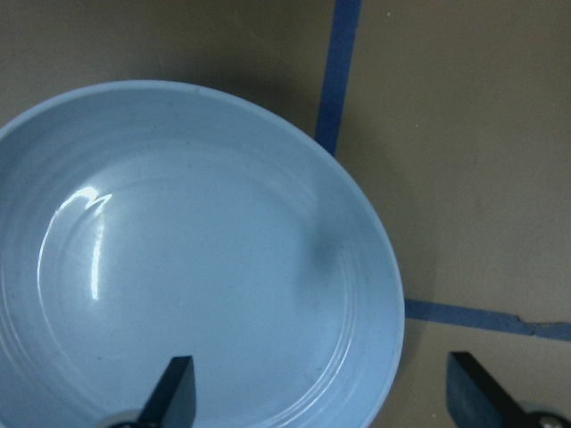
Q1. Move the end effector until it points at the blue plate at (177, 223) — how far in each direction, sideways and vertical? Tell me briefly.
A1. 6.1 cm left and 5.2 cm up to line up with the blue plate at (177, 223).

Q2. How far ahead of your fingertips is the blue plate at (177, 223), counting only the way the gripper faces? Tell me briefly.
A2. Something like 2.9 cm.

